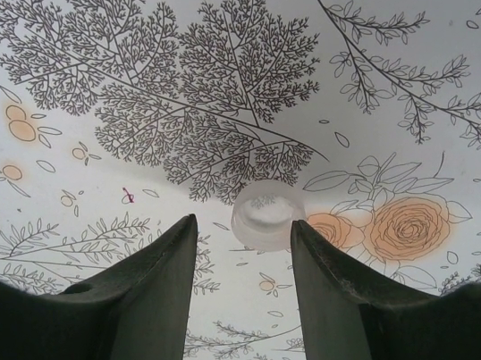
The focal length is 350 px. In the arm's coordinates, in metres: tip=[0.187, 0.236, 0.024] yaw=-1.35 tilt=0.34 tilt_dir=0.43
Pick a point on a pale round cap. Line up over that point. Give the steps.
Pale round cap: at (267, 215)
Spot straight below the gripper: (246, 203)
Offset right in the image ≈ 0.011 m
Offset up in the image ≈ -0.007 m
Image right, in the arm's axes = (cos(yaw), sin(yaw)) = (cos(-1.35), sin(-1.35)) = (0.219, -0.976)
Image up, in the arm's axes = (-sin(yaw), cos(yaw)) = (0.976, 0.219)
Move = offset right × image right + offset up × image up = 0.011 × (0.219, -0.976) + (-0.007) × (0.976, 0.219) = (-0.004, -0.012) m
Target = tip + move = (0.187, 0.236) + (-0.004, -0.012) = (0.183, 0.224) m
Distance to move = √((-0.004)² + (-0.012)²) = 0.013 m
Lined up to begin with (within 0.02 m)? 0.013 < 0.02, so yes
